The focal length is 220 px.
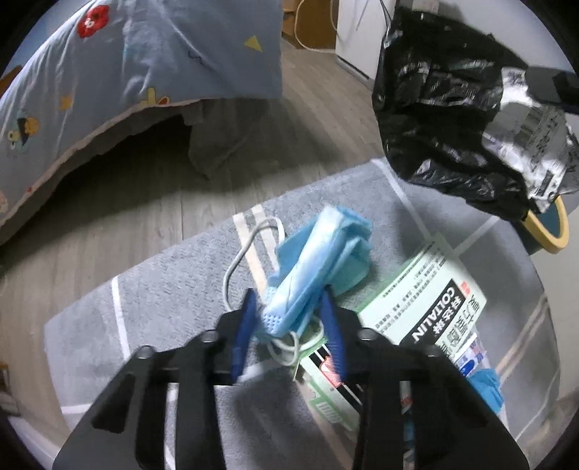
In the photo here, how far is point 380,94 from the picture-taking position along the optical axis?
0.10 metres

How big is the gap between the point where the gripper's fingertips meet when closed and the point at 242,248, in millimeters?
48

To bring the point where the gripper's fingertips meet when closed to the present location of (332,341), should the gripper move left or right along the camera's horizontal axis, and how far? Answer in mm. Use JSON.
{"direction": "right", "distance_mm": 18}

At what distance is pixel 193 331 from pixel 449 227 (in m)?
0.22

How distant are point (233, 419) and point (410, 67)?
0.23 metres

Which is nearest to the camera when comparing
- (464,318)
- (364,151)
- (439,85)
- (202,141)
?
(439,85)

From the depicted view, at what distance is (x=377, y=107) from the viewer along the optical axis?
101 mm

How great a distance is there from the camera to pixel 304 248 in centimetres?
11.7

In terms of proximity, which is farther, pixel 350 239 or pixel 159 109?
pixel 159 109

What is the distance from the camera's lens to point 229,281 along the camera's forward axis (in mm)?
143

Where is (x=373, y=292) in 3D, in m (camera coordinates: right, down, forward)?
(0.050, 0.033, 0.126)

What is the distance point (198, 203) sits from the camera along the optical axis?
0.45 m

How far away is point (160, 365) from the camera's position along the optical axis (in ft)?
0.20

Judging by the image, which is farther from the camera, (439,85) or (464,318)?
(464,318)

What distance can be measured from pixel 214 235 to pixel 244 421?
131 mm

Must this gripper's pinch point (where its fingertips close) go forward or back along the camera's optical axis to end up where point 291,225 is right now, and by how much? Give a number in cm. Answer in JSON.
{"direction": "forward", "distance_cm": 3.0}

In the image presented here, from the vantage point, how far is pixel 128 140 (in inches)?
22.71

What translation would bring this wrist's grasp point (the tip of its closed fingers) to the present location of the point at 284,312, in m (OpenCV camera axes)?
(-0.003, 0.003, -0.022)

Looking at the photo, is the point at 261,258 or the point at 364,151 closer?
the point at 261,258

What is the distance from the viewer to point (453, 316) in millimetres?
111

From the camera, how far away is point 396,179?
0.590ft

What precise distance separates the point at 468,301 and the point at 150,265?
23.4 centimetres

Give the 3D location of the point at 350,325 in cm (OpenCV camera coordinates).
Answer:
(2.5, 3.6, 8.5)

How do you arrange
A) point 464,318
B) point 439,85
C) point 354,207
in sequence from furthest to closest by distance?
point 354,207 > point 464,318 > point 439,85

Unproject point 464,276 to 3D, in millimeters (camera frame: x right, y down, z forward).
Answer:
(125, 27, 121)

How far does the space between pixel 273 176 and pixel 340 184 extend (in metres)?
0.33
